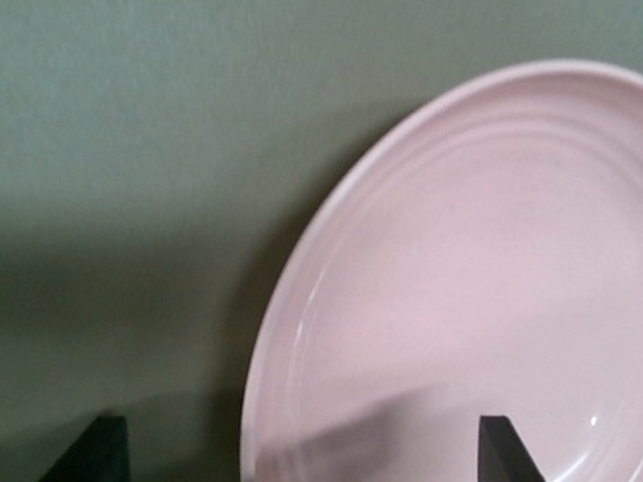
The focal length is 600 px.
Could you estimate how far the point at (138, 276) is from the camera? 15.1 centimetres
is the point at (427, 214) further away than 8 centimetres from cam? yep
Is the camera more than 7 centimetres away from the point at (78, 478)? yep
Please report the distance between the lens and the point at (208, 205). 15.6 centimetres
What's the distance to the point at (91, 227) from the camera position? 14.6 centimetres
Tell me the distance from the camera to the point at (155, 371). 15.6 centimetres
